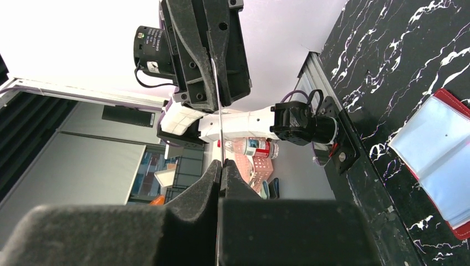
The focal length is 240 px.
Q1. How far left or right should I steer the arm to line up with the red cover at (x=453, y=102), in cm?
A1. 28.0 cm to the right

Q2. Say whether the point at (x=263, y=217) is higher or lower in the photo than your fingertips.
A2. lower

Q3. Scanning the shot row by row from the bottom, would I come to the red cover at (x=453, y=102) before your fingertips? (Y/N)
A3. N

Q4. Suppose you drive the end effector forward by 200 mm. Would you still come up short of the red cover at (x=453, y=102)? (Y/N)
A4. N

